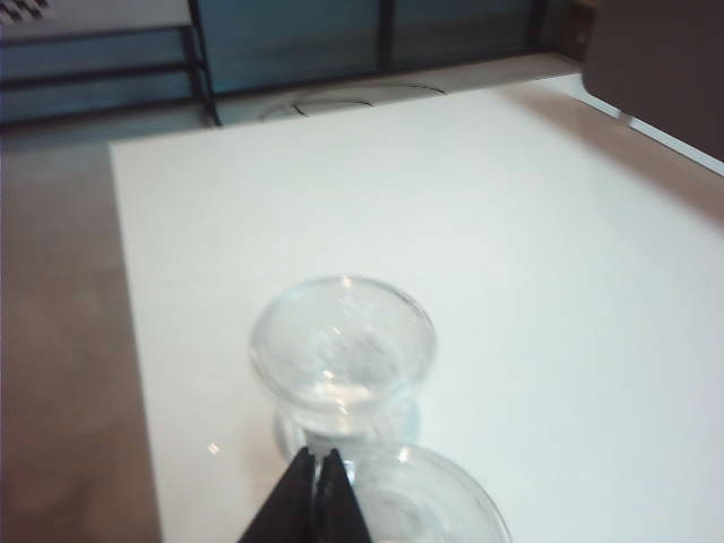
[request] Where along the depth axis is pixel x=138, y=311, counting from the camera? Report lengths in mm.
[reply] Around 452 millimeters.
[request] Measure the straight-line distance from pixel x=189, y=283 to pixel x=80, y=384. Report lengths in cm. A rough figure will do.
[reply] 96 centimeters
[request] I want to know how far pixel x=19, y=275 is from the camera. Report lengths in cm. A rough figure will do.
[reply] That's 155 centimeters.
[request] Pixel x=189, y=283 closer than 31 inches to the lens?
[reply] Yes
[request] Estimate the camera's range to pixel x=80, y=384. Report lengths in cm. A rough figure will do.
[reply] Close to 124 centimeters.
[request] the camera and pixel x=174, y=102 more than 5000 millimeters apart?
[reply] No
